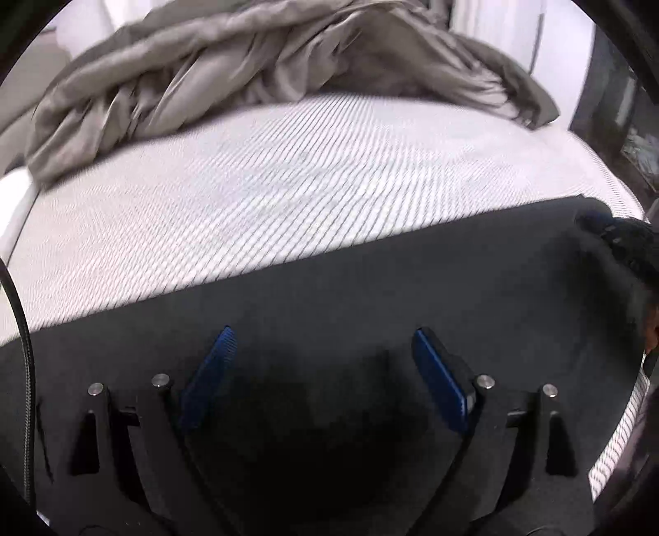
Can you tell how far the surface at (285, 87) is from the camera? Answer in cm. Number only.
37.2
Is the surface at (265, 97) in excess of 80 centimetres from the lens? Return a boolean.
False
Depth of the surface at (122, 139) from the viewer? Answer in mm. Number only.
327
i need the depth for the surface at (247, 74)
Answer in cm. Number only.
32.4
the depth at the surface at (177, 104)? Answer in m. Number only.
0.314
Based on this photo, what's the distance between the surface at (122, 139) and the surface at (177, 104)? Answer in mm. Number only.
144
